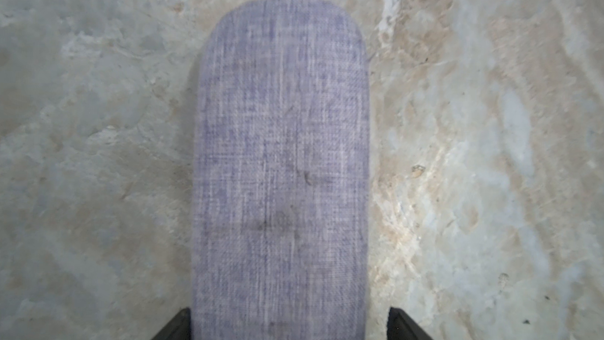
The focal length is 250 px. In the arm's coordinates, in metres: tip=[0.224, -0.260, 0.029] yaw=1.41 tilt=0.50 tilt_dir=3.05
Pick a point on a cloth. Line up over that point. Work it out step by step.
Cloth: pixel (282, 167)
Where the gripper would land: (293, 318)
Offset right in the image ~ -0.003 m
Offset up in the image ~ 0.053 m
Image right, in the arm's axes = (cos(yaw), sin(yaw)) = (cos(1.41), sin(1.41)) = (0.160, 0.987)
Image up, in the arm's axes = (-sin(yaw), cos(yaw)) = (-0.987, 0.160)
Move = offset right * image right + offset up * image up = -0.003 * (0.160, 0.987) + 0.053 * (-0.987, 0.160) = (-0.053, 0.006) m
Goal = tip + move = (0.224, -0.260) + (-0.053, 0.006) = (0.171, -0.254) m
Length of the move = sqrt((-0.053)**2 + 0.006**2) = 0.053 m
Lined up to begin with (within 0.02 m)? 0.053 >= 0.02, so no
